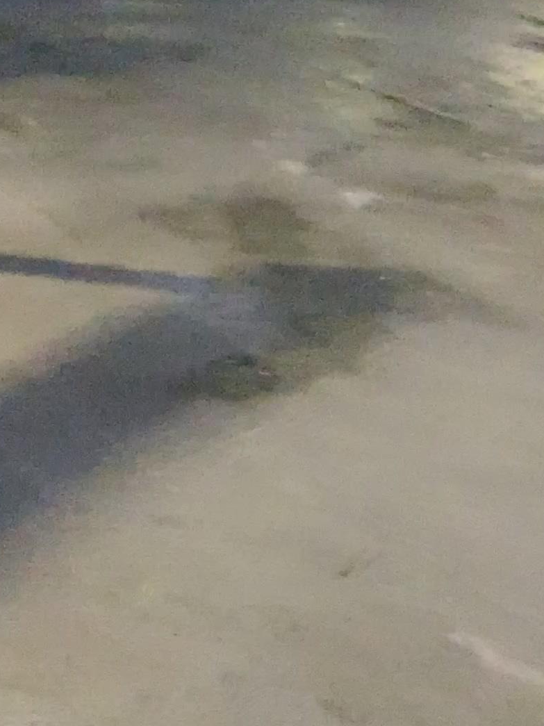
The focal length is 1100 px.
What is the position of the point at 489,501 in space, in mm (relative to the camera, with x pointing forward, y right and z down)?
(2309, 459, 293)

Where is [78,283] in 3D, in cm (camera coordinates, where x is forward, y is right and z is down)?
(308, -54, -22)

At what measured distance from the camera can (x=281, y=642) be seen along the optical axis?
189 cm

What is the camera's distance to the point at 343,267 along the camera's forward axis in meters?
3.34

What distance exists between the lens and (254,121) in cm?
448

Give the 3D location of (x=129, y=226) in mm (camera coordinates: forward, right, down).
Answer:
(3467, -443, -425)

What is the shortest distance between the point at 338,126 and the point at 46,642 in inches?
121

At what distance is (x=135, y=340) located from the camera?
282cm

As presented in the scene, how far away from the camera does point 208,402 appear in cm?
258

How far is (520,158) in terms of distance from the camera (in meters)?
4.33

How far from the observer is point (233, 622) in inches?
75.8

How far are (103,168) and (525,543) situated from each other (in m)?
2.27

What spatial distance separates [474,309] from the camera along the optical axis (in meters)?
3.15

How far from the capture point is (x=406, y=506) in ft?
7.45
